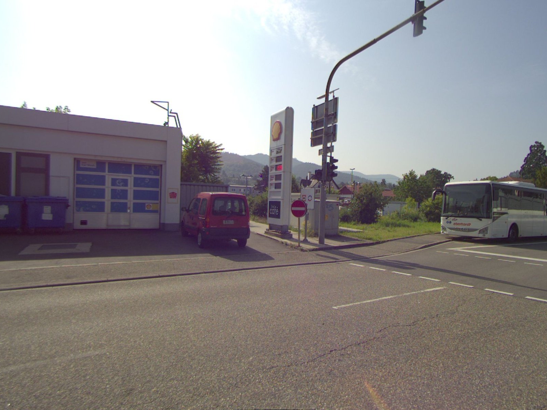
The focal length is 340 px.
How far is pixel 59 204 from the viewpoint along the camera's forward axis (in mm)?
12125

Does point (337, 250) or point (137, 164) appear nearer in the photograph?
point (337, 250)

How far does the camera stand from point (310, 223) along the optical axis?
48.2 ft

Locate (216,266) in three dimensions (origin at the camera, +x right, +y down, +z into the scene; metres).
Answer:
(-1.42, 1.50, 8.48)

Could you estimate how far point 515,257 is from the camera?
35.4 feet

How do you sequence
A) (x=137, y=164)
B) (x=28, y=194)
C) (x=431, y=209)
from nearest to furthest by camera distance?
(x=28, y=194)
(x=137, y=164)
(x=431, y=209)

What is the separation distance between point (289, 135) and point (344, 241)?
4649mm

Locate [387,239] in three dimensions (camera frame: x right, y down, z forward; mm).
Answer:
(4957, 1432, 14577)

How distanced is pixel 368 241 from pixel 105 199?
11014 millimetres

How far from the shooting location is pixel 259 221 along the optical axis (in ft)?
65.5

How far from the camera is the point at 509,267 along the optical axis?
8.97m

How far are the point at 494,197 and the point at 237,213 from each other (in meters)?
12.7

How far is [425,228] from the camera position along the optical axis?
1992cm

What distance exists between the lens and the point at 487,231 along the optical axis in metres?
16.1

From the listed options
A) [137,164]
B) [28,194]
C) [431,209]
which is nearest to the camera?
[28,194]

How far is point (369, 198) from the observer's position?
78.6ft

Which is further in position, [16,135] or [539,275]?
[16,135]

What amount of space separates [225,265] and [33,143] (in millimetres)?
9537

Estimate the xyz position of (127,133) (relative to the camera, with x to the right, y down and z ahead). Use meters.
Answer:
(-5.95, -2.80, 13.85)

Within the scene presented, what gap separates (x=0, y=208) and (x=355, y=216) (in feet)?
64.4

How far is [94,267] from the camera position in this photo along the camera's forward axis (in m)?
7.75

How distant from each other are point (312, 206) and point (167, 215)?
632 centimetres

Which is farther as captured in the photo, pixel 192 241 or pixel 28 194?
pixel 28 194
